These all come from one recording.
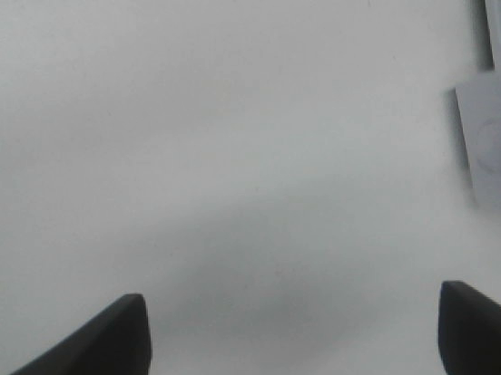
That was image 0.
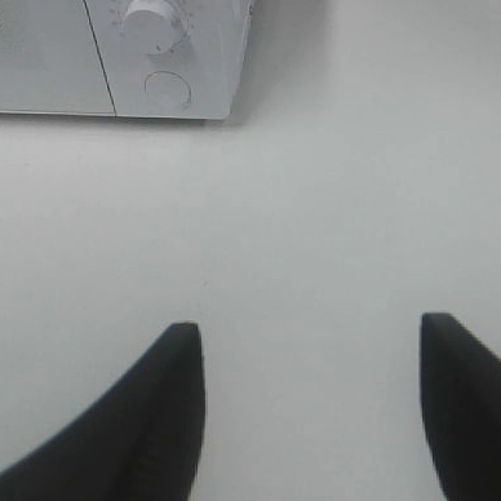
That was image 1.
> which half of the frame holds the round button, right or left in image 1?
Left.
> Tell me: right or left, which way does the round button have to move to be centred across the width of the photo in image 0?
Left.
